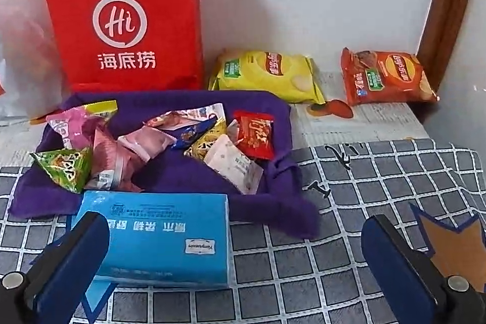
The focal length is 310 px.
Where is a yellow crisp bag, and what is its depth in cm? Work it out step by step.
Location: (270, 74)
Opposite edges: (214, 71), (318, 81)
Size in pixels = √((318 − 214)² + (81 − 71)²) = 104 px
Actual size ≈ 17.8 cm
Distance from the camera = focal length × actual size / size in pixels = 310 × 17.8 / 104 = 53.1 cm
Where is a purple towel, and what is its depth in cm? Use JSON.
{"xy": [148, 178], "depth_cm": 38.2}
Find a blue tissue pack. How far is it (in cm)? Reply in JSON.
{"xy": [158, 239], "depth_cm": 26.0}
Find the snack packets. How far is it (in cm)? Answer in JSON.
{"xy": [148, 146], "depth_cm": 39.3}
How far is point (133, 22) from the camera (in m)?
0.406
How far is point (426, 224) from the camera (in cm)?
32.6
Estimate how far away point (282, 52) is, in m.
0.574
